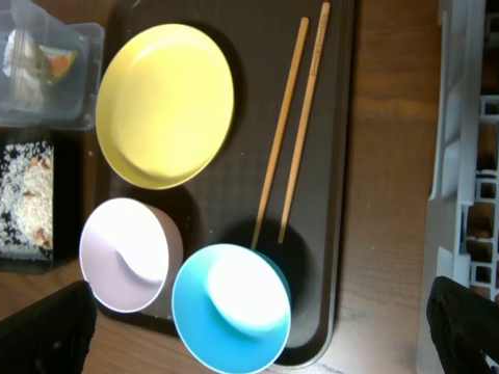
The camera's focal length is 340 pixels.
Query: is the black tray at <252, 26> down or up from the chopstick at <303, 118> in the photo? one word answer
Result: up
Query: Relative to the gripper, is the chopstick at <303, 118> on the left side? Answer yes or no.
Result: no
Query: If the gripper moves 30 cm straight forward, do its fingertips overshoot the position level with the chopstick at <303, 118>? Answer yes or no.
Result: yes
